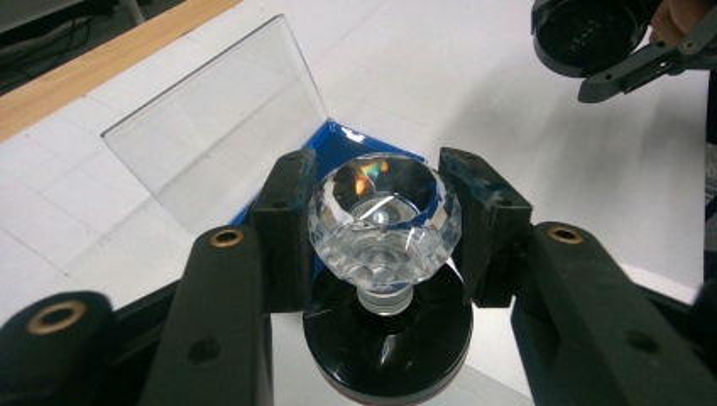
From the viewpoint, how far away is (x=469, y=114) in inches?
12.66

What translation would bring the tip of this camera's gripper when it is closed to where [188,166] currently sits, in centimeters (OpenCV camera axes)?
(-10.3, -1.7, 10.3)

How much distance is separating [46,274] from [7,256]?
0.110 ft

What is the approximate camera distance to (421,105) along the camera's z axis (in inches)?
12.94

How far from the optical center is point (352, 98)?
0.334 m

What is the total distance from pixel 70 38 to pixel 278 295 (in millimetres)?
2162

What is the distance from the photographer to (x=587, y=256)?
0.071 meters

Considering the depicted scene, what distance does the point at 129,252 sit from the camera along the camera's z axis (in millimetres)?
237

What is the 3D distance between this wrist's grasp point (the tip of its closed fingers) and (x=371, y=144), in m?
0.174

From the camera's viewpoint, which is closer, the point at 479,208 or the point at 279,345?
the point at 479,208

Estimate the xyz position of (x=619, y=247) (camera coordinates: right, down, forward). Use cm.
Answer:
(17.3, 2.9, 24.2)

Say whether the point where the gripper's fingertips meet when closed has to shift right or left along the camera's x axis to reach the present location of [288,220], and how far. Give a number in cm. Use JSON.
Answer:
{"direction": "left", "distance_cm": 2.0}

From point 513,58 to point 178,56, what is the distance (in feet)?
1.121

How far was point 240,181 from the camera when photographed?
0.804ft

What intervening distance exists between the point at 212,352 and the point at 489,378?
0.181m

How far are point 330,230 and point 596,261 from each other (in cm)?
5.5

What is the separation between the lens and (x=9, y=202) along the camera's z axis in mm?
261

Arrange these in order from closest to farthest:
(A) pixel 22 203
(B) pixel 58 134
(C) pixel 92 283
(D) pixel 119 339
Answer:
1. (D) pixel 119 339
2. (C) pixel 92 283
3. (A) pixel 22 203
4. (B) pixel 58 134

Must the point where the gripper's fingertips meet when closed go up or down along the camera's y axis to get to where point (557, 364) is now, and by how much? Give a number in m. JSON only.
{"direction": "down", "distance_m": 0.033}

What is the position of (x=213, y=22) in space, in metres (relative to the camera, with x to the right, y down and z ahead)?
(-0.165, -0.205, 0.414)

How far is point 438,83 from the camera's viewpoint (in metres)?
0.348

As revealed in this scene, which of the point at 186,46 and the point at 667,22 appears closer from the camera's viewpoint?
the point at 667,22

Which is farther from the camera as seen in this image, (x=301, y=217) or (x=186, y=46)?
(x=186, y=46)

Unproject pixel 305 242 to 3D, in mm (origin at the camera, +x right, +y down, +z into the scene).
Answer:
(-13, 9, 87)

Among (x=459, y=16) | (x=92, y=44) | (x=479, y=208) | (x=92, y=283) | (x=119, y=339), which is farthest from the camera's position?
(x=92, y=44)

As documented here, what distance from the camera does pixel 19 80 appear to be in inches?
57.73
